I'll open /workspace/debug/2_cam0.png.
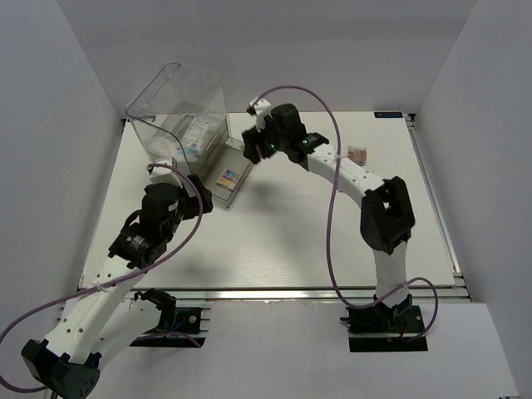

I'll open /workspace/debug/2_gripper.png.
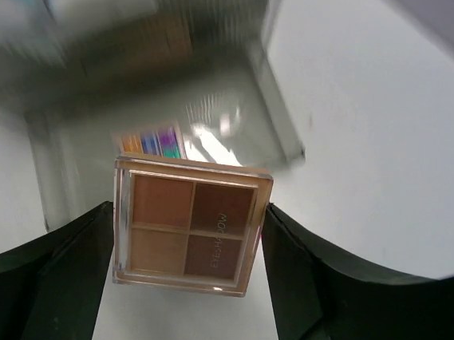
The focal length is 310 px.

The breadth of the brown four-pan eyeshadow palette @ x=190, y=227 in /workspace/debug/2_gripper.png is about 2.6 in.
